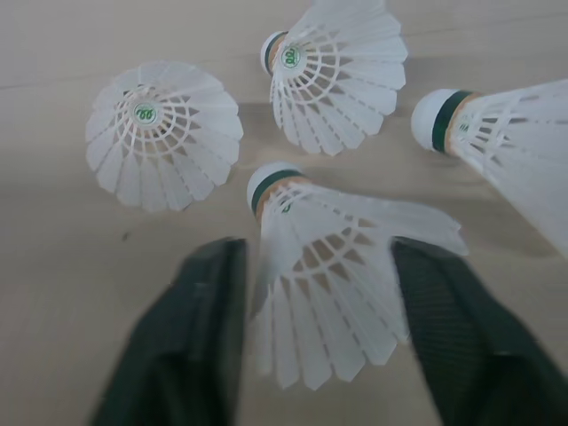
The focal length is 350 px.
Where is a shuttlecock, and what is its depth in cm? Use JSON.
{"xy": [164, 129], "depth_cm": 15.7}
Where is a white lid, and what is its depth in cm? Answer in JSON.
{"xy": [424, 114], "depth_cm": 14.7}
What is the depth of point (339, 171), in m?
0.158
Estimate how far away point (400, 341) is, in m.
0.094
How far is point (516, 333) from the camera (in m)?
0.061
